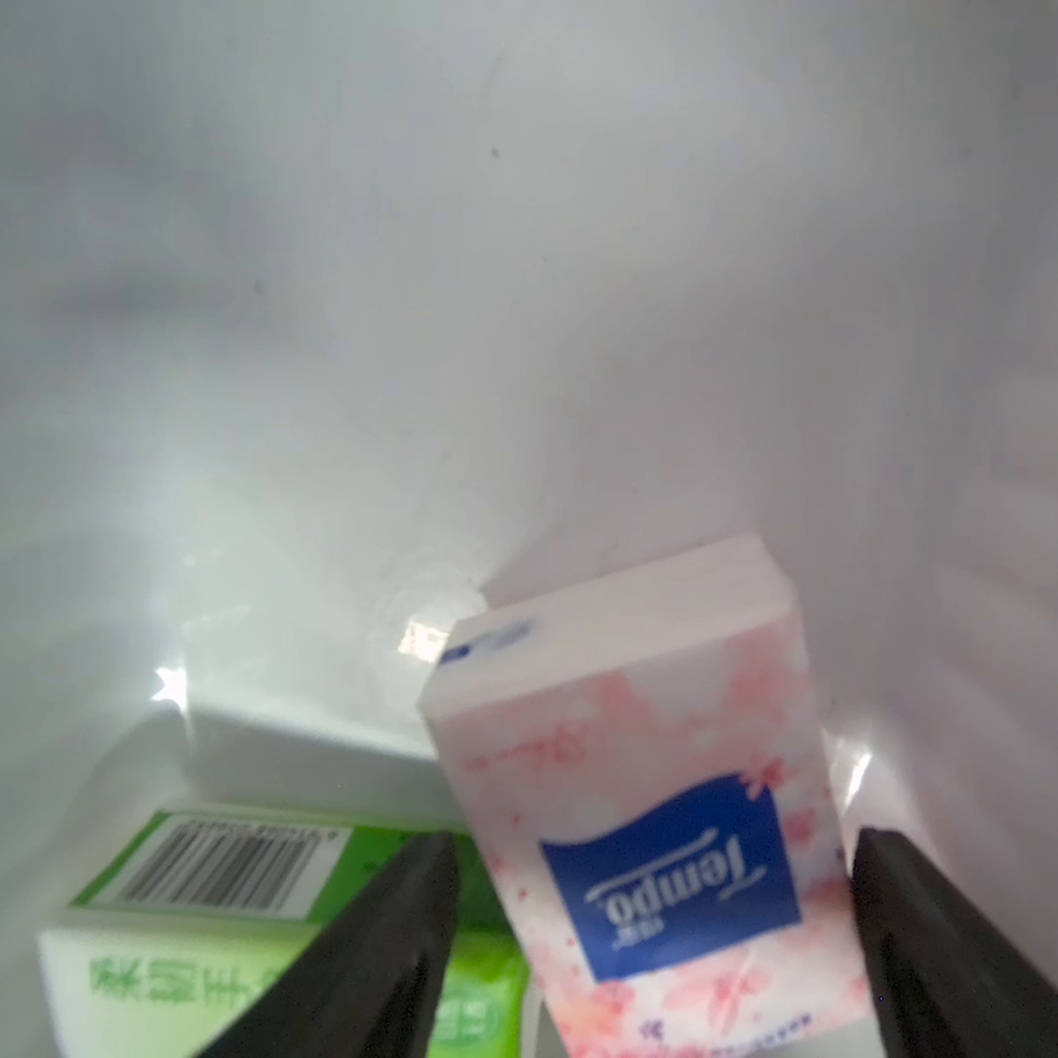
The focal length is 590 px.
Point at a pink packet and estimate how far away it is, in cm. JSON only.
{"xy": [636, 722], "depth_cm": 8.0}
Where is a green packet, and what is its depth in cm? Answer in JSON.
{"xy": [214, 953], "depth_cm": 9.0}
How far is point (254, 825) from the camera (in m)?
0.108
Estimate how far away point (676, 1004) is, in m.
0.093
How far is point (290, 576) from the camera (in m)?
0.100
